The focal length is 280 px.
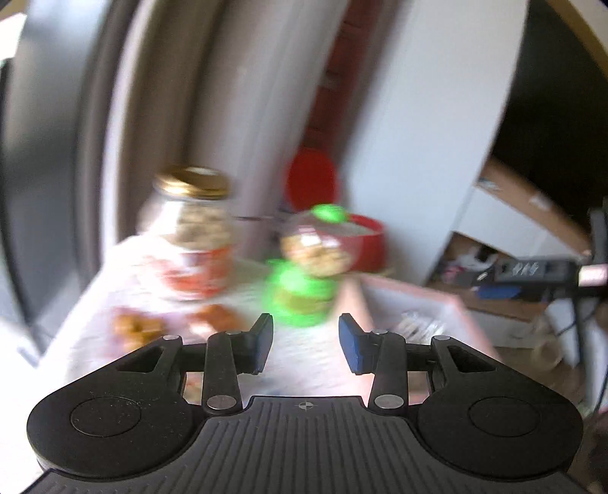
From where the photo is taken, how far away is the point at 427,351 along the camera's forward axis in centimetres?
8.8

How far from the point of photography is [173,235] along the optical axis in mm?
280

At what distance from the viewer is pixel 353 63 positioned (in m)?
0.96

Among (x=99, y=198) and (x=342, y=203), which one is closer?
(x=99, y=198)

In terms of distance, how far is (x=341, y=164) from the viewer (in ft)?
3.17

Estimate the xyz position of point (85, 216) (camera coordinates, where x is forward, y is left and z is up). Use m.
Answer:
(0.458, 0.457, 0.071)

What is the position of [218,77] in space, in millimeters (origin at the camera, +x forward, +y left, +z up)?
(570, 209, 418)

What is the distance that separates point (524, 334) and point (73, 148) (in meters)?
2.19

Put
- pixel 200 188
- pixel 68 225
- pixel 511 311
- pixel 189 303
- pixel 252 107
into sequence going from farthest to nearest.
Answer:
pixel 511 311
pixel 252 107
pixel 68 225
pixel 189 303
pixel 200 188

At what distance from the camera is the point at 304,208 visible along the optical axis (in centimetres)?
74.4

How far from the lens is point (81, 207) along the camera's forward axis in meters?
0.44

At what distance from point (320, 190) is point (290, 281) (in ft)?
1.60

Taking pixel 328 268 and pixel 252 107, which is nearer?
pixel 328 268

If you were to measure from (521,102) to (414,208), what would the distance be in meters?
0.76

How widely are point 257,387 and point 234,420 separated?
0.22 m

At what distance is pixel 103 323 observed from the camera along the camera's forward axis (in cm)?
23.6

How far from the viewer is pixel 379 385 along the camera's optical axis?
0.07m

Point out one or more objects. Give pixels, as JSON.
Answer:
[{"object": "pink box", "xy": [459, 304]}]
